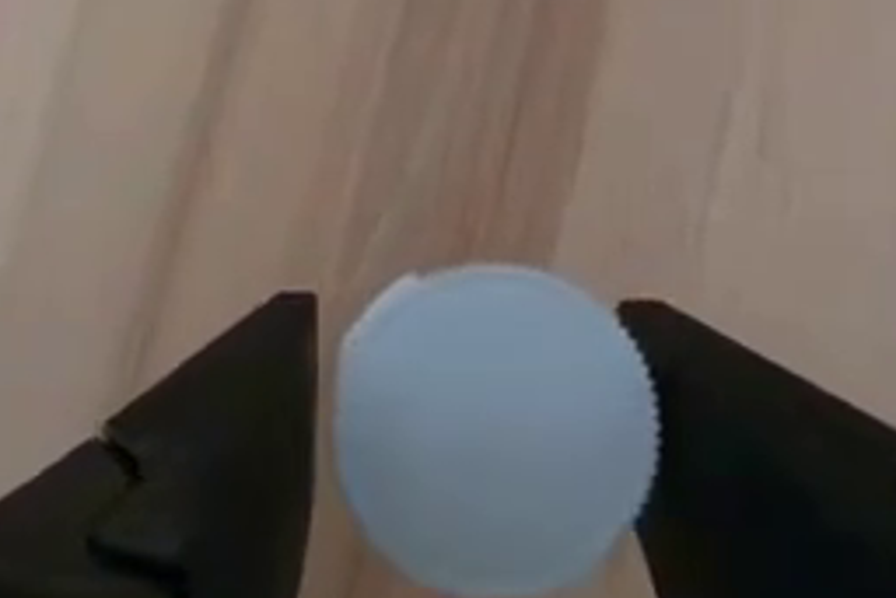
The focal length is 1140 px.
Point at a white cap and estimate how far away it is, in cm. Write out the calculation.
Location: (495, 393)
Edges: (497, 267), (497, 596)
Apparent size = 596 - 267 = 329 px
Real size ≈ 2.6 cm
Depth = focal length × real size / apparent size = 1140 × 2.6 / 329 = 9.0 cm
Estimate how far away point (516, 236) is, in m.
0.154
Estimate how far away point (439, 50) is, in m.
0.159
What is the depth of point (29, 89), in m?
0.164
